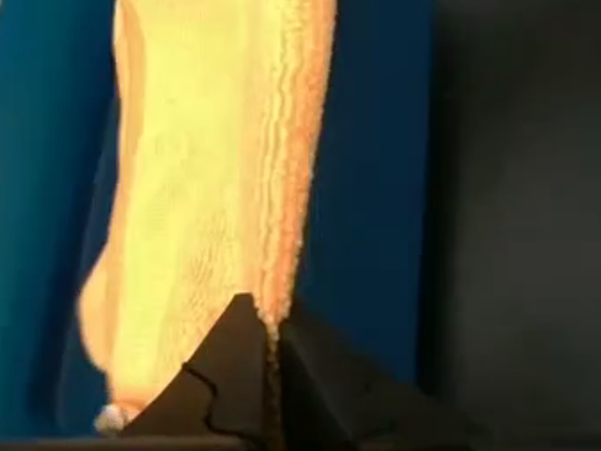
What is the distance between the camera and the surface at (131,82), in inches? Just the number.
8.4
Which is nearer to the camera, would you say: the surface at (502,352) or the surface at (95,90)?
surface at (502,352)
Say how far the surface at (15,314) is from the surface at (455,382). Give it in inches. Just the number.
6.7
depth of the surface at (427,255)
Give it in inches. Just the number.
8.7
